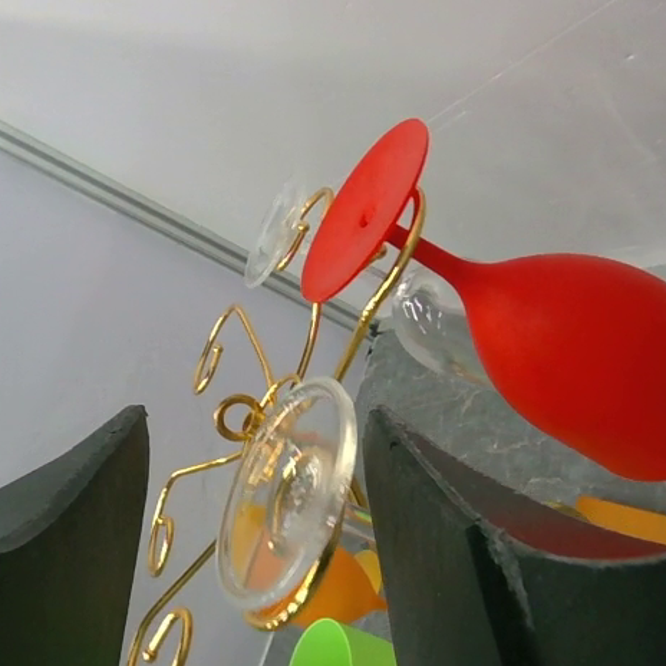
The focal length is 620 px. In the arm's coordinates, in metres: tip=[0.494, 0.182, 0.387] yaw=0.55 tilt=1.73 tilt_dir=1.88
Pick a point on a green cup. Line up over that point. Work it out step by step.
Green cup: pixel (352, 649)
Spot straight below the gripper: right of the image
Offset right in the image ≈ -0.223 m
Offset up in the image ≈ 0.114 m
Image right, in the arm's axes = (cos(yaw), sin(yaw)) = (cos(0.55), sin(0.55)) = (0.853, 0.523)
Image up, in the arm's axes = (-sin(yaw), cos(yaw)) = (-0.523, 0.853)
Move = offset right * image right + offset up * image up = -0.223 * (0.853, 0.523) + 0.114 * (-0.523, 0.853) = (-0.250, -0.019) m
Target = tip + move = (0.494, 0.182) + (-0.250, -0.019) = (0.244, 0.163) m
Length of the move = sqrt((-0.250)^2 + (-0.019)^2) = 0.251 m
Lined up already (within 0.02 m)? 0.251 >= 0.02, so no
